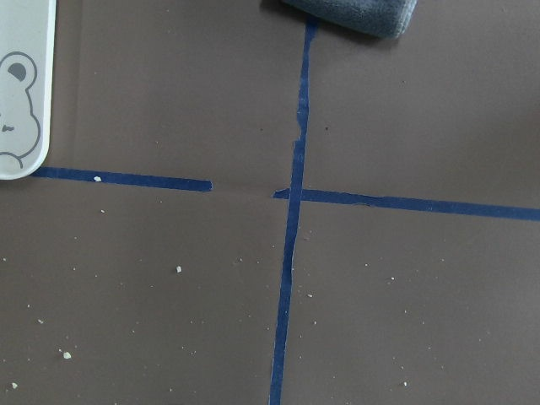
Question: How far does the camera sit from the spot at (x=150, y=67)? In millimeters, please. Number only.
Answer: 335

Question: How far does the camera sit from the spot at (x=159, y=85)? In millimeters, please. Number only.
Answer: 335

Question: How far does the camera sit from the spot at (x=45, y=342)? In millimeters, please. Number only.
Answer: 347

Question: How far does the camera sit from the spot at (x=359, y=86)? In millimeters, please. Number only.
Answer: 325

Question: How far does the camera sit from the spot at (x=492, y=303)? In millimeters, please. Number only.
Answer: 324

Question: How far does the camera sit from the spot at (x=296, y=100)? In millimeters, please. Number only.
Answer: 328

